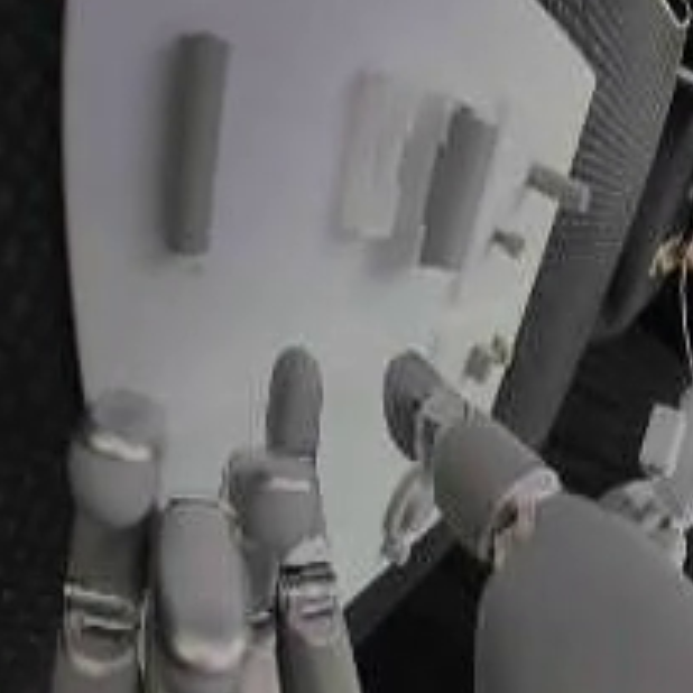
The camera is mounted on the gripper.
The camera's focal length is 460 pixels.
Q: Need the closer of the spot at column 344, row 439 and the spot at column 462, row 213 to the camera. Format: JSON
A: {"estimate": "spot at column 462, row 213"}
Q: Can you tell me which is farther away, the spot at column 11, row 516 or the spot at column 206, row 368? Format: JSON
A: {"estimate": "spot at column 206, row 368"}
Q: Estimate the distance from the camera to the spot at column 136, row 99. [inches] Format: JSON
A: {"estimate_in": 4.6}
Q: Let me know the depth of the spot at column 31, row 321. [inches] Format: JSON
A: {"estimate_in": 4.6}
Q: Tell me the distance from the camera to the spot at column 1, row 267. [inches] Format: JSON
A: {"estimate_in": 4.2}
Q: How much is the distance from the spot at column 1, row 267 to the spot at column 31, row 321? [inches] Format: JSON
A: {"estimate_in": 0.6}
Q: If I drew a straight line from the spot at column 11, row 516 to the spot at column 344, row 439, how long would it be? [inches] Format: JSON
A: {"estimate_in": 6.9}
